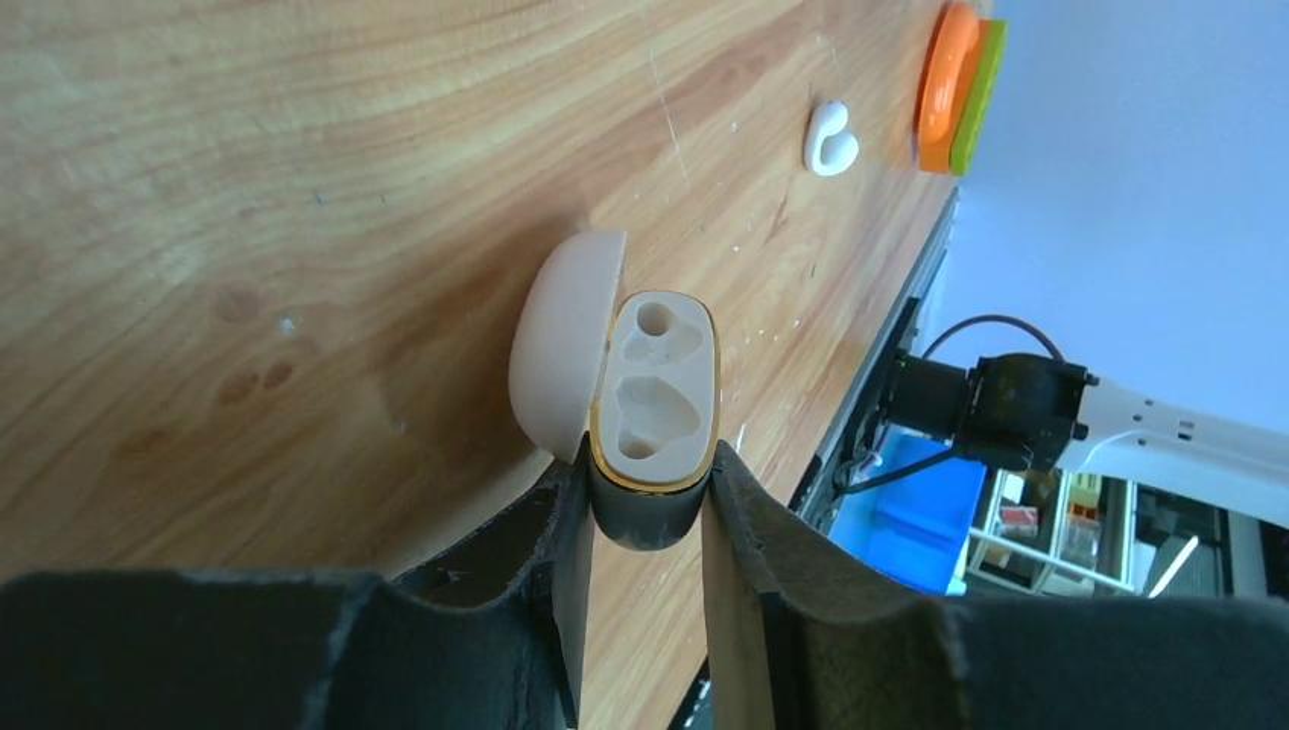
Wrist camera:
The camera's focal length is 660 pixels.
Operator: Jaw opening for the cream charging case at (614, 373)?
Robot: roughly 3.6 cm
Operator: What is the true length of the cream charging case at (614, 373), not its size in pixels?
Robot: roughly 5.7 cm
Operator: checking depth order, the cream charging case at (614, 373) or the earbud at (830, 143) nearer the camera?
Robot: the cream charging case
